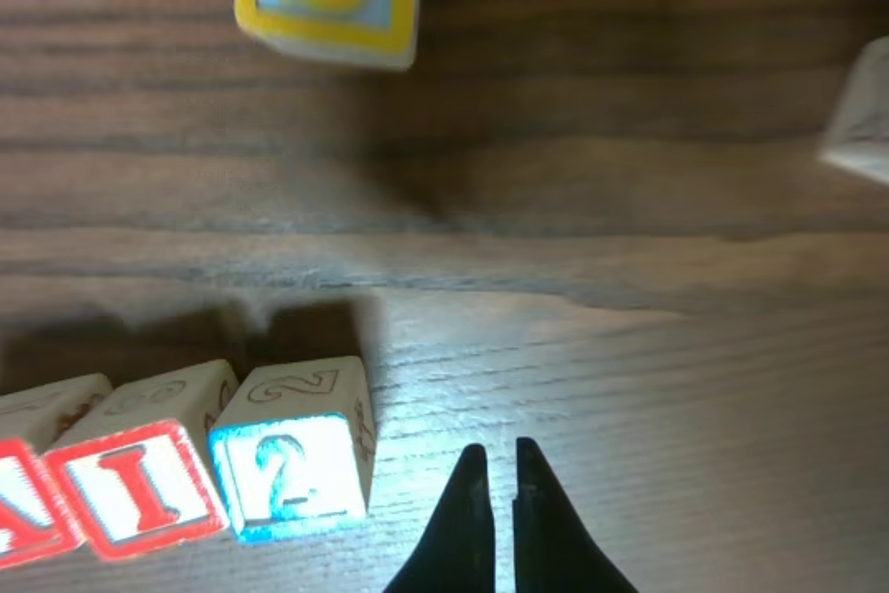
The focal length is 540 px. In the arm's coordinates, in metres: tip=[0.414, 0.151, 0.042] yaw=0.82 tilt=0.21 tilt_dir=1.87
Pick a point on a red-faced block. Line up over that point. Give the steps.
Red-faced block: at (22, 529)
Where the gripper would land: (467, 373)
Offset right in the image ~ -0.097 m
Offset up in the image ~ -0.021 m
Image right, in the arm's axes = (cos(yaw), sin(yaw)) = (cos(0.82), sin(0.82)) = (0.682, 0.731)
Image up, in the arm's axes = (-sin(yaw), cos(yaw)) = (-0.731, 0.682)
Move = offset right * image right + offset up * image up = -0.097 * (0.682, 0.731) + (-0.021) * (-0.731, 0.682) = (-0.051, -0.085) m
Target = tip + move = (0.414, 0.151) + (-0.051, -0.085) = (0.363, 0.066) m
Length of the move = sqrt((-0.051)**2 + (-0.085)**2) = 0.099 m
Lined up before moving (within 0.02 m)? 0.099 >= 0.02, so no
